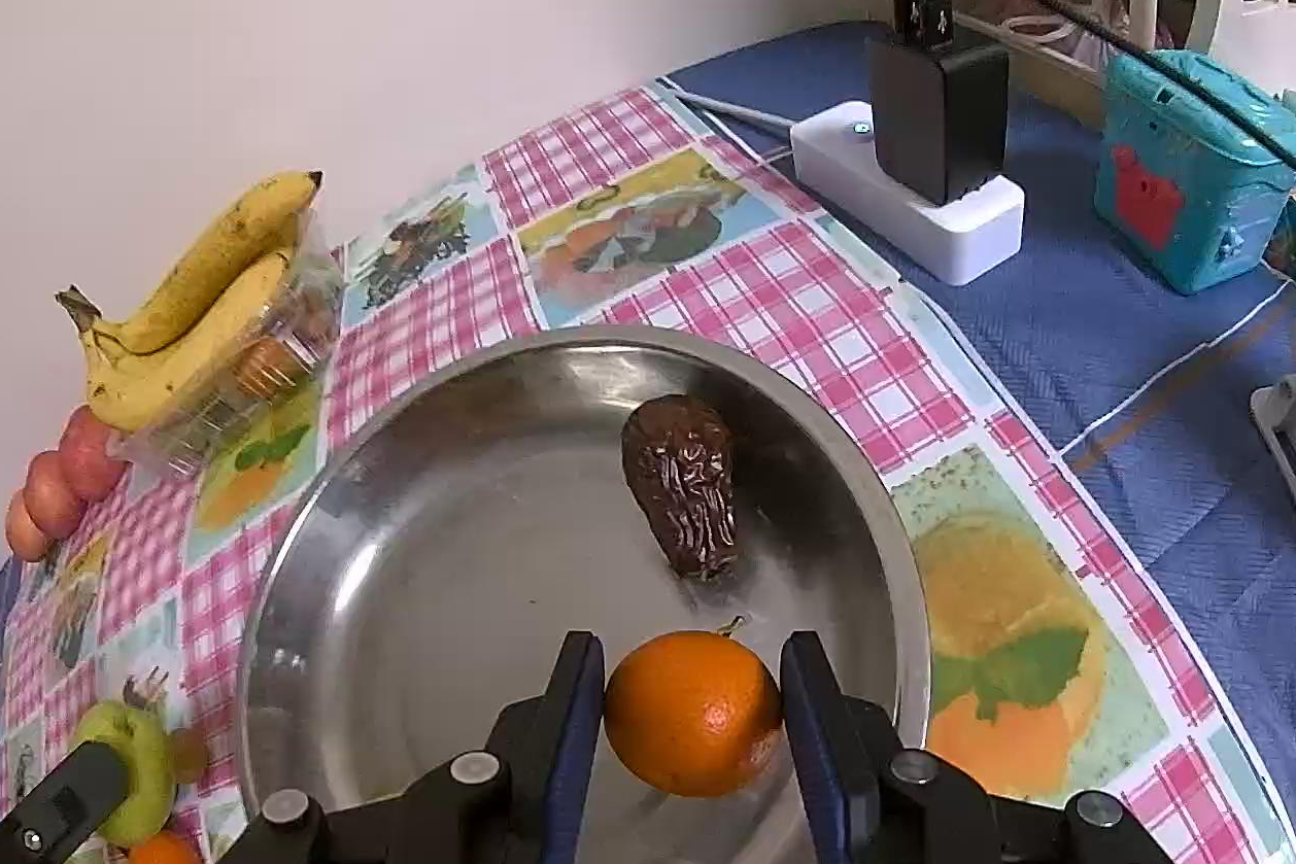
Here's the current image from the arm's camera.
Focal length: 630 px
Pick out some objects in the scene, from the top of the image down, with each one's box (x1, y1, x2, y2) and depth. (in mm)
1. black power adapter: [867, 27, 1010, 206]; 184 mm
2. white power strip: [790, 101, 1024, 285]; 217 mm
3. yellow banana: [94, 171, 322, 354]; 282 mm
4. clear plastic container: [121, 249, 344, 477]; 310 mm
5. brown dried date: [621, 394, 736, 580]; 184 mm

